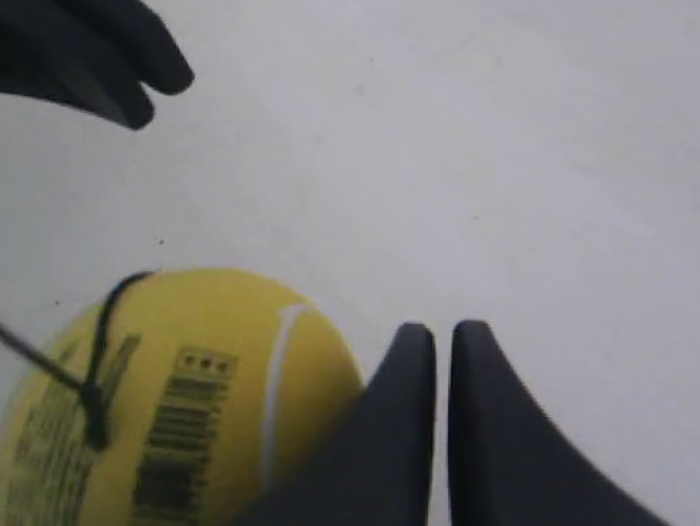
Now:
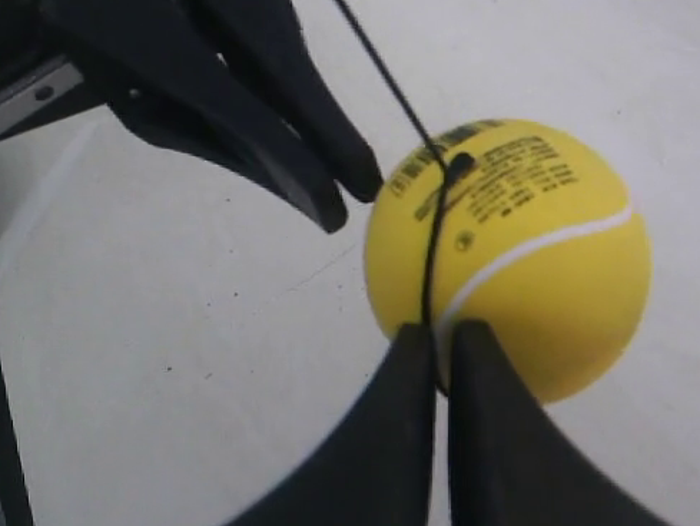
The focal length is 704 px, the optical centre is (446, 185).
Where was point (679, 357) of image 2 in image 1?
hidden
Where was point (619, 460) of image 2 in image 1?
out of view
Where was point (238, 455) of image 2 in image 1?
out of view
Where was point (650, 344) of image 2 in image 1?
hidden
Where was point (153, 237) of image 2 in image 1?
out of view
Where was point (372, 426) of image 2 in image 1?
on the gripper
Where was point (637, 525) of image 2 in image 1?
on the gripper
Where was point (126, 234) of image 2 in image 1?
out of view
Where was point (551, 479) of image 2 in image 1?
on the gripper
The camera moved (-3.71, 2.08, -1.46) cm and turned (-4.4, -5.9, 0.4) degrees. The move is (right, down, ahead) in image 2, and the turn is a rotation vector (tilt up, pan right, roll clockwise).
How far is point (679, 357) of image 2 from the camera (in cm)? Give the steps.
Match in image 1: hidden, so can't triangulate
Depth ≈ 25.8 cm
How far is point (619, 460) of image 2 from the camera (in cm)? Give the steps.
Match in image 1: out of view, so can't triangulate
Depth ≈ 24.6 cm
